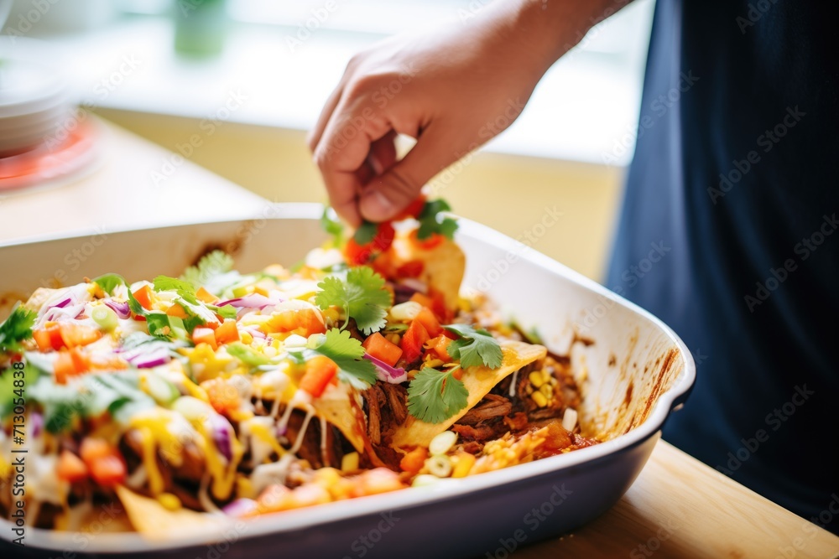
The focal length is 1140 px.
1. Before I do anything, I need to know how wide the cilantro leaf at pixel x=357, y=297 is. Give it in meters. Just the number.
0.032
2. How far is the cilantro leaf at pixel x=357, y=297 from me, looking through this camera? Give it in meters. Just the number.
0.505
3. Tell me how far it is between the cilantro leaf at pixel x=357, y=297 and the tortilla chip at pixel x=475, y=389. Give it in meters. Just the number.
0.066
